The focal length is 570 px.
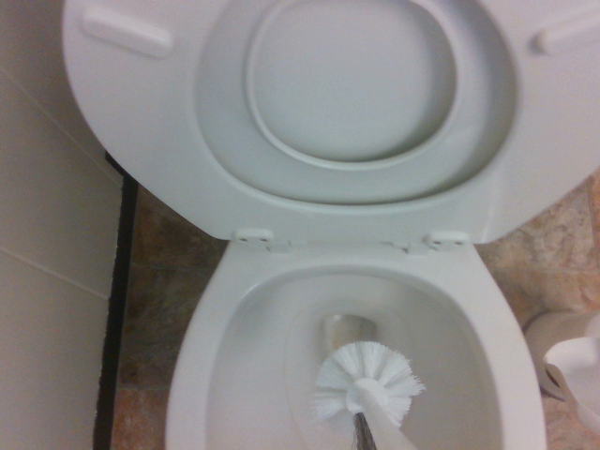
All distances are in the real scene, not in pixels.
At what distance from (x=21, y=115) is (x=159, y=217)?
343mm

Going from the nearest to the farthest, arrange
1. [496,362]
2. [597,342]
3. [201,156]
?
[201,156]
[496,362]
[597,342]

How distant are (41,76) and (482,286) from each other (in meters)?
0.533

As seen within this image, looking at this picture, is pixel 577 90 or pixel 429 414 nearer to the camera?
pixel 577 90

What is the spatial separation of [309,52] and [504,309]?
33.3cm

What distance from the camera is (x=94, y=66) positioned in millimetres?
339

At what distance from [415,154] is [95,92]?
0.226 m

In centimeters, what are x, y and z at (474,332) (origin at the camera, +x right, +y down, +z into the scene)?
(16.8, 10.1, 54.7)

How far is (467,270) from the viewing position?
56.3 cm

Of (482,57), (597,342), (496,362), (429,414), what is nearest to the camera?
(482,57)

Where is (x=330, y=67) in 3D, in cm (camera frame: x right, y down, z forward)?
(2.0, -10.2, 36.5)

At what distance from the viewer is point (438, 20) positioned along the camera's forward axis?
322 millimetres

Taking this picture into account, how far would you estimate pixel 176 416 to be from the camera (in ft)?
1.736

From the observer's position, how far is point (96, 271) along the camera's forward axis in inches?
30.71

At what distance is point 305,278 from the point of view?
24.71 inches

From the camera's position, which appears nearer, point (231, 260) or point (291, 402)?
point (231, 260)

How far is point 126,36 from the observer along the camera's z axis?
319 mm

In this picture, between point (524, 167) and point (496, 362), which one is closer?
point (524, 167)

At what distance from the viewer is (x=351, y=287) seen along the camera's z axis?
66.0cm

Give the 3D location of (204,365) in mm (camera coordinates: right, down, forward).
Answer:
(-89, 132, 543)

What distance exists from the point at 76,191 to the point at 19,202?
0.427ft

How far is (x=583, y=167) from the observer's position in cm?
41.4

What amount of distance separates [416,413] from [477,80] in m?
0.452
